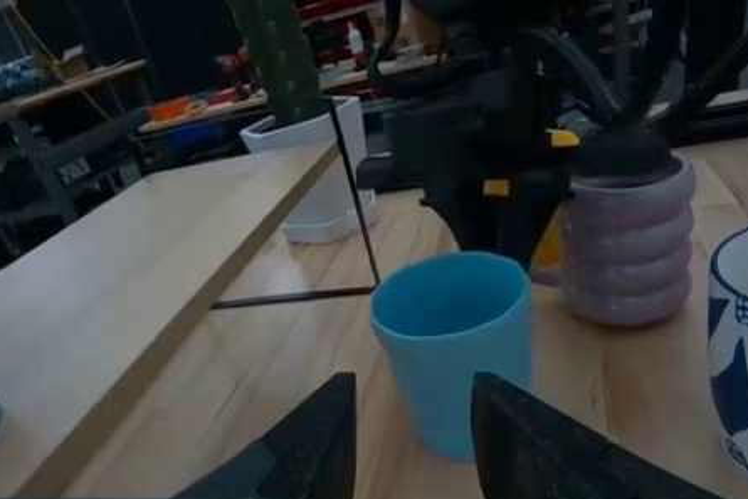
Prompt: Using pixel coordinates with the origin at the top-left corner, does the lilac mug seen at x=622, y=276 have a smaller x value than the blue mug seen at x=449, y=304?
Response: No.

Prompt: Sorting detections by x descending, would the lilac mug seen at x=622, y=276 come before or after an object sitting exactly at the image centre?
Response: Before.

